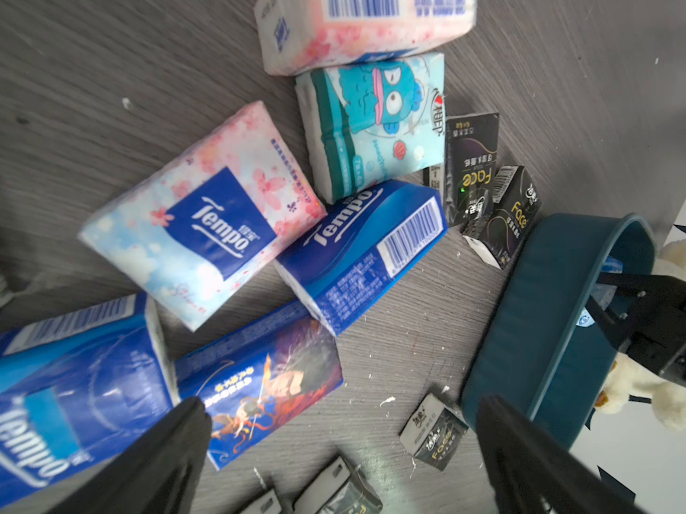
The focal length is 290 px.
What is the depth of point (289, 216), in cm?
12.2
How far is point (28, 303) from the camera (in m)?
0.109
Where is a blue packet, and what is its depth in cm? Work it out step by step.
Pixel: (34, 400)
Edges: (13, 330), (55, 482)
Apparent span = √((55 - 13)² + (482 - 330)²) = 158 px
Actual span ≈ 5.3 cm
Distance from the camera = focal length × actual span / apparent span = 290 × 5.3 / 158 = 9.7 cm
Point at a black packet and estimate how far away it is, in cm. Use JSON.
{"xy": [495, 240], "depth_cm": 21.5}
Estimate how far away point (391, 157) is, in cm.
14.0
